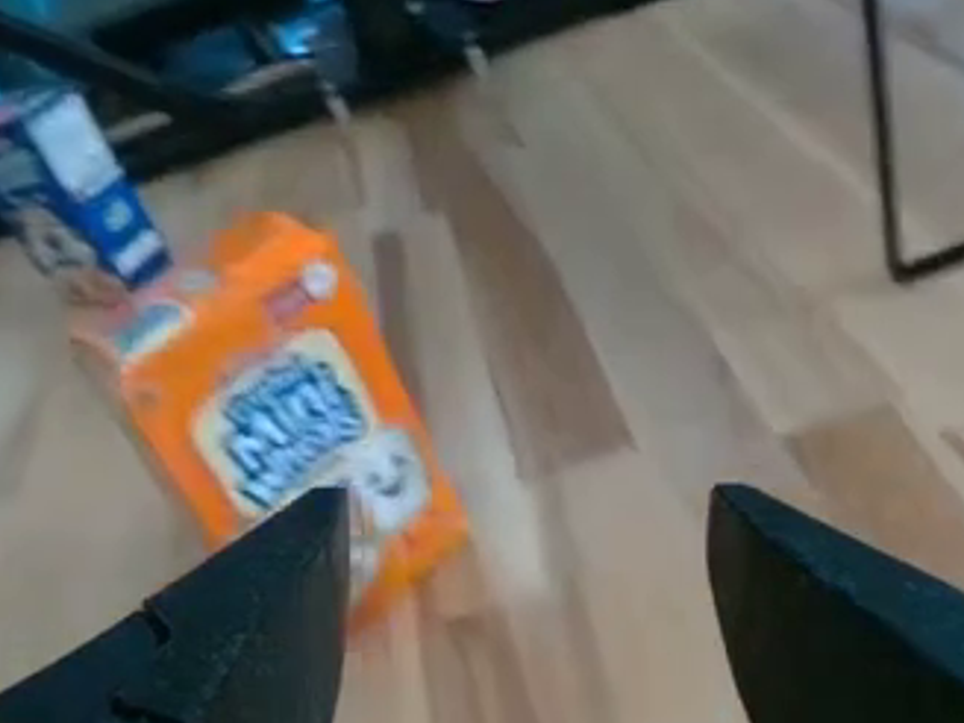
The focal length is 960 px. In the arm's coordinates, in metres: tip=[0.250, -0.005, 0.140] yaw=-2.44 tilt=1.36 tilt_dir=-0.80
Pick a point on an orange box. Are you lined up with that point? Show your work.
Orange box: at (245, 371)
Where the gripper would land, going straight down: below the image
Error right in the image: about -0.087 m
Error up in the image: about 0.137 m
Image right, in the arm's axes = (cos(yaw), sin(yaw)) = (cos(-2.44), sin(-2.44)) = (-0.764, -0.645)
Image up, in the arm's axes = (-sin(yaw), cos(yaw)) = (0.645, -0.764)
Move = error right * image right + error up * image up = -0.087 * (-0.764, -0.645) + 0.137 * (0.645, -0.764) = (0.155, -0.049) m
Target = tip + move = (0.250, -0.005) + (0.155, -0.049) = (0.405, -0.054) m
Length of the move = sqrt(0.155^2 + (-0.049)^2) = 0.163 m
Lined up (within 0.02 m)? 0.163 >= 0.02, so no
